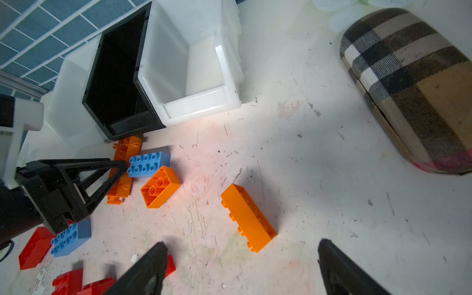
Question: To get my fingers lined up with the orange brick, which way and how far do I move sideways? Answer in m. Leave out the unit. Positive means right.
Answer: 0.008

Question: Determine the axial distance between the fingertips and the orange brick. Answer in m. Leave out the unit.
Answer: 0.058

